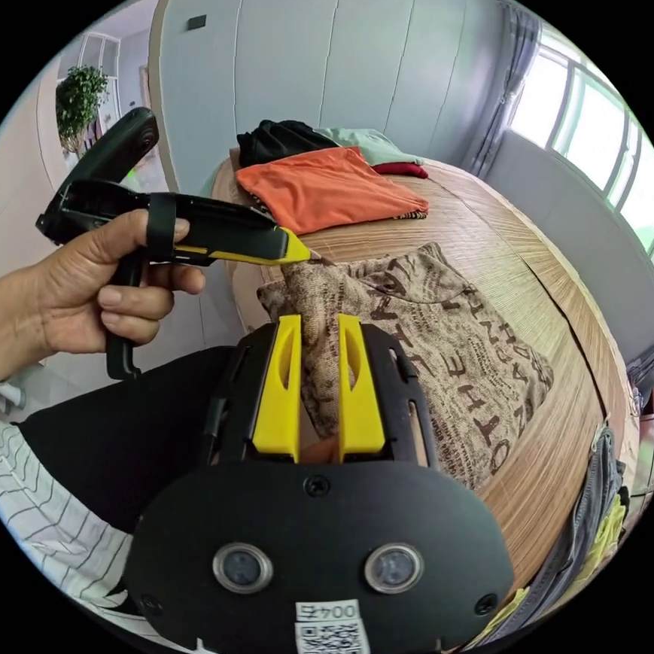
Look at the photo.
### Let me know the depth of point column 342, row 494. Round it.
0.04 m

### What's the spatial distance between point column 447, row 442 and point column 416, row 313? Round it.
0.16 m

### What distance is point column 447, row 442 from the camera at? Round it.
0.16 m

